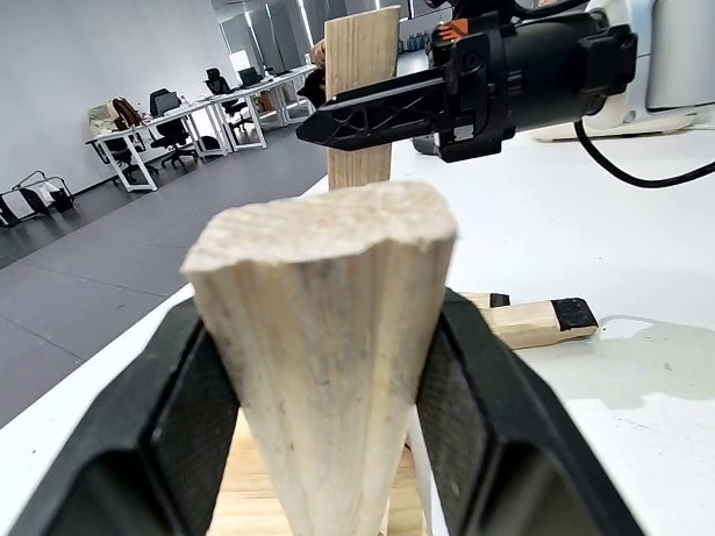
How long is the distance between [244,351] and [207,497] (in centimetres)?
2.9

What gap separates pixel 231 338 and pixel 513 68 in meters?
0.18

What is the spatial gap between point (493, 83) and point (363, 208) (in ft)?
0.46

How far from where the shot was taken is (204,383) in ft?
0.21

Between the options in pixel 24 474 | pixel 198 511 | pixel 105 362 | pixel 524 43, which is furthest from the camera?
pixel 105 362

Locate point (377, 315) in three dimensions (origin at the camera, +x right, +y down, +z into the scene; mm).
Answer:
(4, 9, 64)

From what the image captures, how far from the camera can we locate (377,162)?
20.2 cm

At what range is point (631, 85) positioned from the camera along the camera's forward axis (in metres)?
0.18

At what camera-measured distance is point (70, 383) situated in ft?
1.17

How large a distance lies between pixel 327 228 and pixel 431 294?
0.073 ft

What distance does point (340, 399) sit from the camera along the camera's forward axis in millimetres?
75

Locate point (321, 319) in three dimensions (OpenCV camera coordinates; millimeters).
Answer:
(-7, 9, 63)

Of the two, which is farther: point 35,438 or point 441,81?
point 35,438

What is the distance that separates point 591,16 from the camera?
0.17 meters

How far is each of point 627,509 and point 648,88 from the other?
210 mm

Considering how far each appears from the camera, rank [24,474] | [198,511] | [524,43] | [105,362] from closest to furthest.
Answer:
[198,511] → [524,43] → [24,474] → [105,362]

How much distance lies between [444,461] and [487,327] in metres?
0.03

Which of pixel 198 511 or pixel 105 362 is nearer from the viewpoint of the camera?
pixel 198 511

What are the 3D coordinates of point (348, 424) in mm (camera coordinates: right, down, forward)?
(-2, 37, 81)

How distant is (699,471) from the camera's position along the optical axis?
18.6 centimetres

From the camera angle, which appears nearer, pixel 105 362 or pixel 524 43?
pixel 524 43

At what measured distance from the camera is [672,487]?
0.599ft

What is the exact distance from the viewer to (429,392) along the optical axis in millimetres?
73
